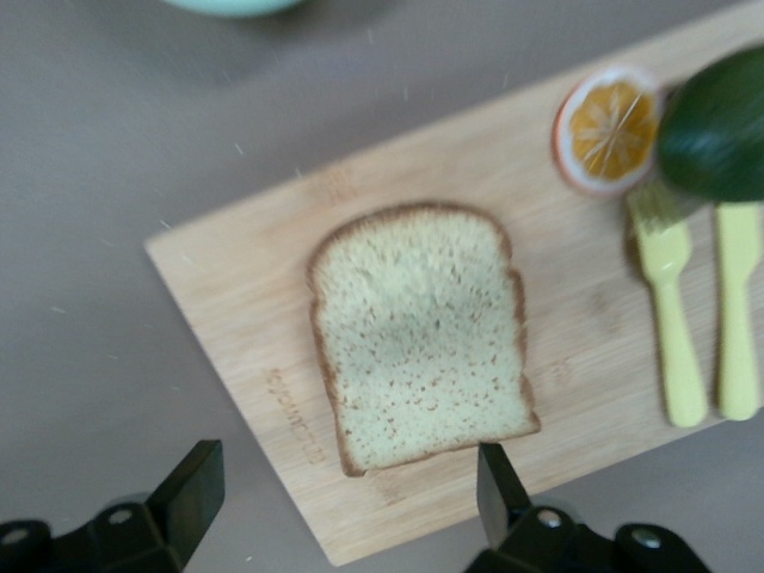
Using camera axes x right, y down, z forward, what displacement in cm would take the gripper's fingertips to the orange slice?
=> (11.9, -14.0, 6.1)
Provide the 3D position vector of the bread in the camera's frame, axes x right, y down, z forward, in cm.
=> (1.8, 1.6, 24.3)
